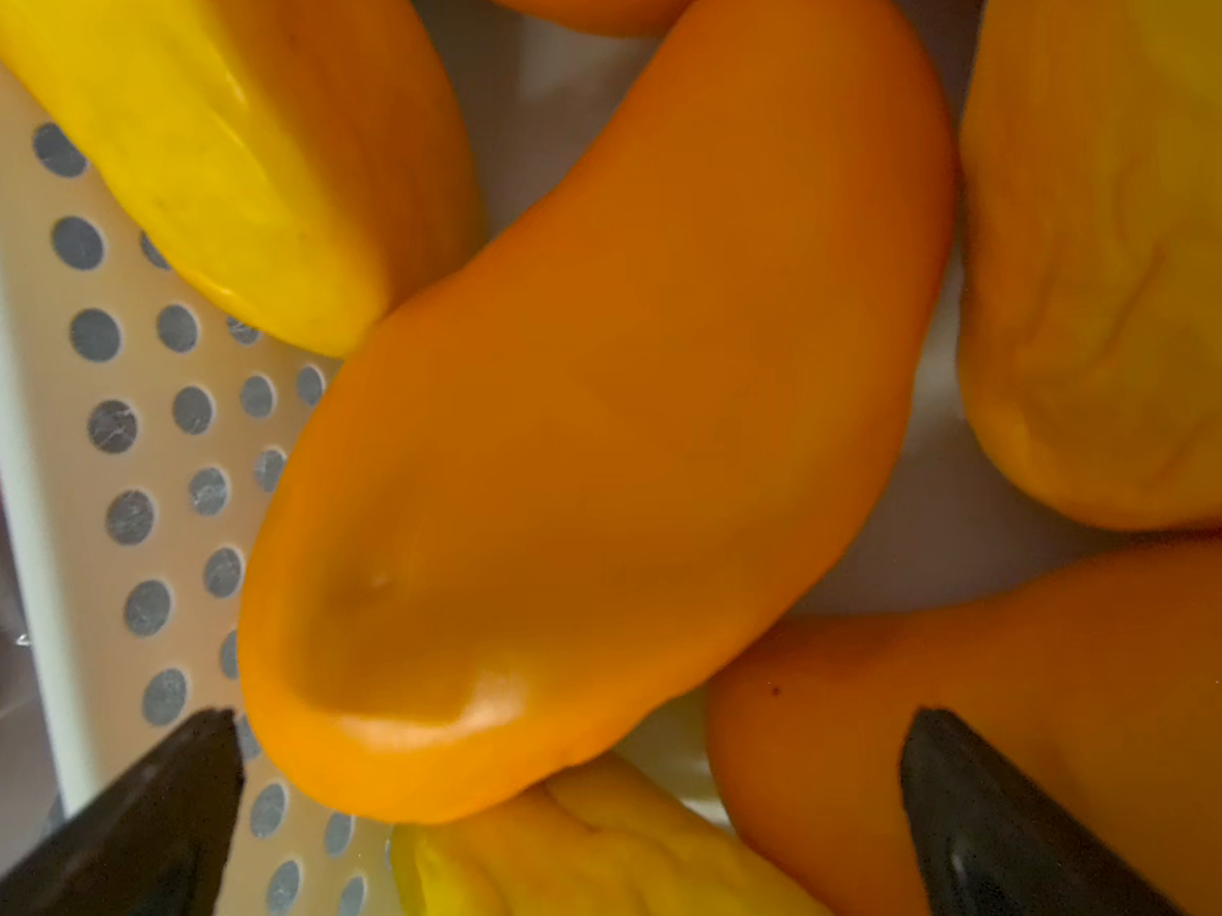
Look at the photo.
What's the actual width across the large orange mango near 596,451?
Answer:
2.7 inches
How long is the large orange mango near 596,451, measured along its longest visible side?
Answer:
5.1 inches
what is distance of the white perforated basket to the camera
Answer:
4.7 inches
